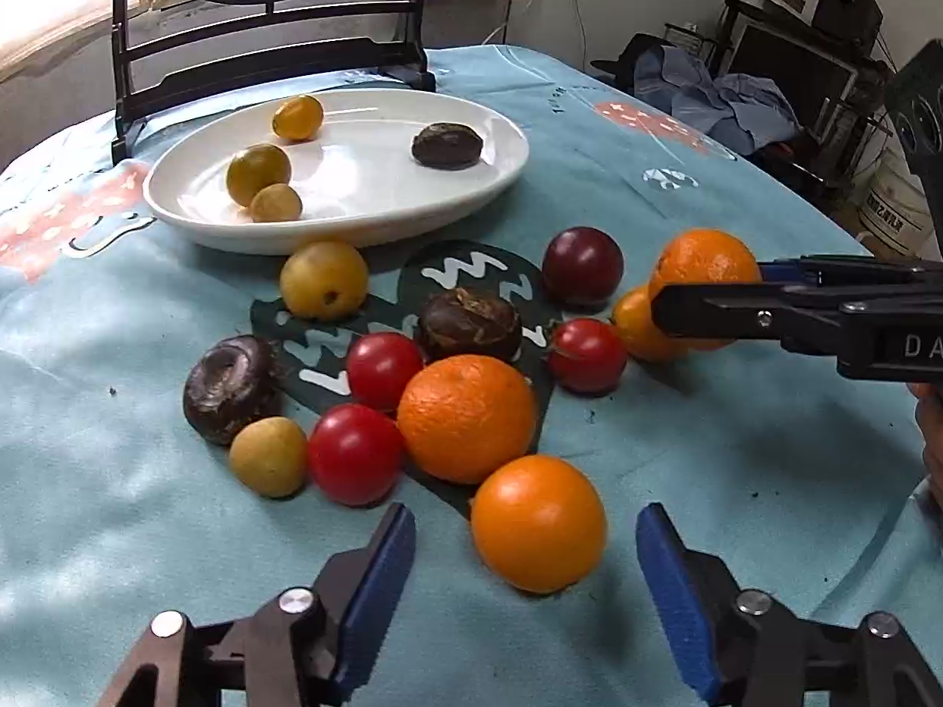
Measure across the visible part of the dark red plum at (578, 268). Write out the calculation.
True size ~ 3.8 cm
Edges: (543, 256), (619, 282)
Apparent size = sqrt((619 - 543)**2 + (282 - 256)**2) = 80 px
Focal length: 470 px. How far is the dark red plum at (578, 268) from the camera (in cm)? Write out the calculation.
Depth = focal length * true size / apparent size = 470 * 3.8 / 80 = 22.3 cm
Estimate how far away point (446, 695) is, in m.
0.108
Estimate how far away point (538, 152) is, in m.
0.349
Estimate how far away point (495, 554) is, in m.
0.117
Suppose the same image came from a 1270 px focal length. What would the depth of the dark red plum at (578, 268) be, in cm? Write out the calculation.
Depth = focal length * true size / apparent size = 1270 * 3.8 / 80 = 60.3 cm
